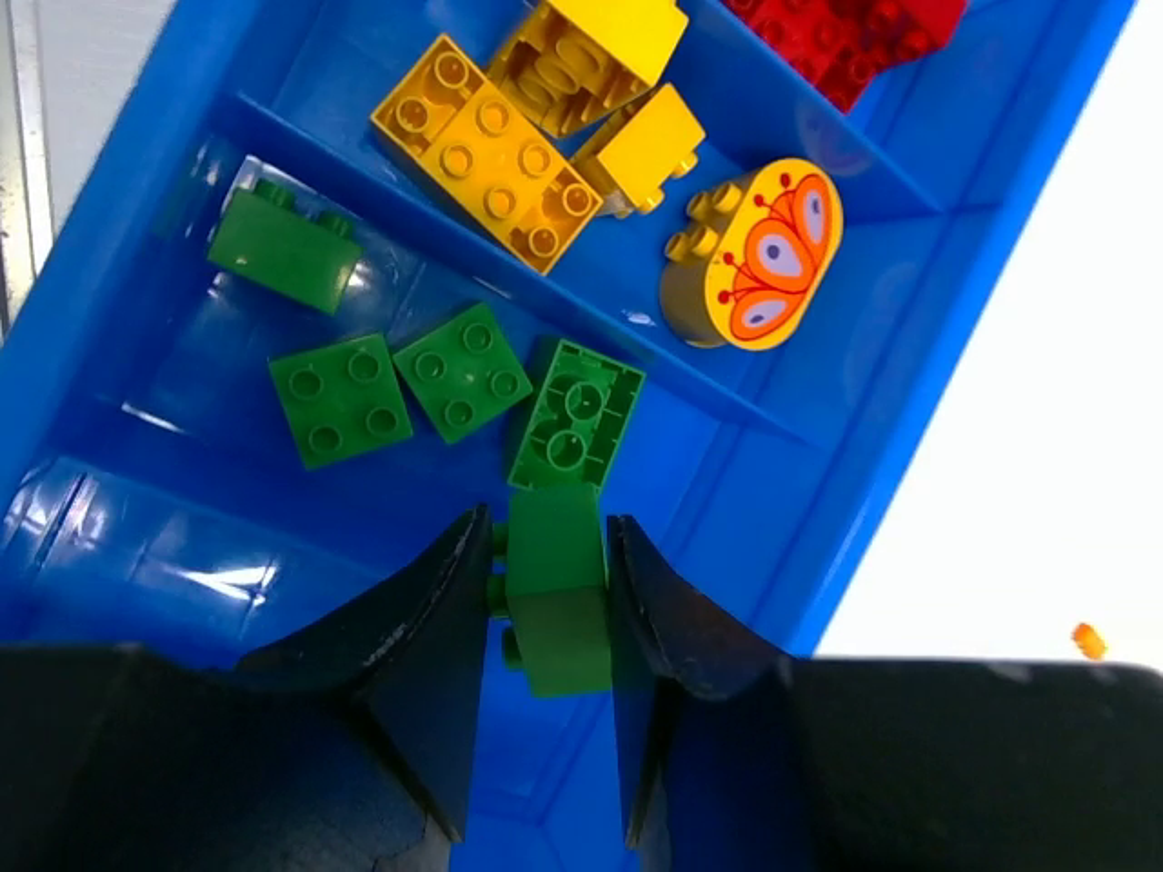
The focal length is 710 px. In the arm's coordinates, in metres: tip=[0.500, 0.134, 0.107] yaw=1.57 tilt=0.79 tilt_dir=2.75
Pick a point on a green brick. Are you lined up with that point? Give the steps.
Green brick: at (555, 600)
Going straight down, the gripper lands at: (550, 524)
Gap right in the image ≈ -0.006 m
Gap up in the image ≈ -0.008 m
Image right, in the arm's axes = (cos(yaw), sin(yaw)) = (cos(1.57), sin(1.57)) = (0.001, 1.000)
Image up, in the arm's axes = (-sin(yaw), cos(yaw)) = (-1.000, 0.001)
Move = gap right × image right + gap up × image up = -0.006 × (0.001, 1.000) + (-0.008) × (-1.000, 0.001) = (0.008, -0.006) m
Target = tip + move = (0.500, 0.134) + (0.008, -0.006) = (0.508, 0.128) m
Length of the move = √(0.008² + (-0.006)²) = 0.010 m
Lined up (within 0.02 m)? 0.010 < 0.02, so yes
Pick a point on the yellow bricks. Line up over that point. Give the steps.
Yellow bricks: at (482, 137)
Going straight down, the gripper lands at: (550, 524)
Gap right in the image ≈ 0.002 m
Gap up in the image ≈ 0.093 m
Image right, in the arm's axes = (cos(yaw), sin(yaw)) = (cos(1.57), sin(1.57)) = (0.001, 1.000)
Image up, in the arm's axes = (-sin(yaw), cos(yaw)) = (-1.000, 0.001)
Move = gap right × image right + gap up × image up = 0.002 × (0.001, 1.000) + 0.093 × (-1.000, 0.001) = (-0.093, 0.002) m
Target = tip + move = (0.500, 0.134) + (-0.093, 0.002) = (0.407, 0.136) m
Length of the move = √((-0.093)² + 0.002²) = 0.093 m
Lined up before the move (within 0.02 m)? 0.093 ≥ 0.02, so no
